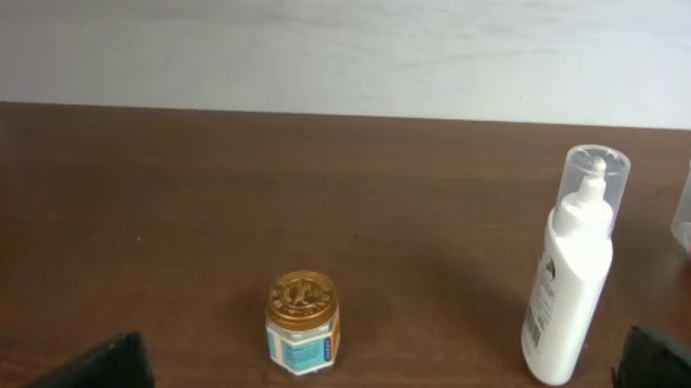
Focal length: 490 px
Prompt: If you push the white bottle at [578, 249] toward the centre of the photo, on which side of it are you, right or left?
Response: right

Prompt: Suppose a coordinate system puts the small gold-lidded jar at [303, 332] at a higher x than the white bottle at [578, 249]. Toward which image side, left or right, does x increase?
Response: left

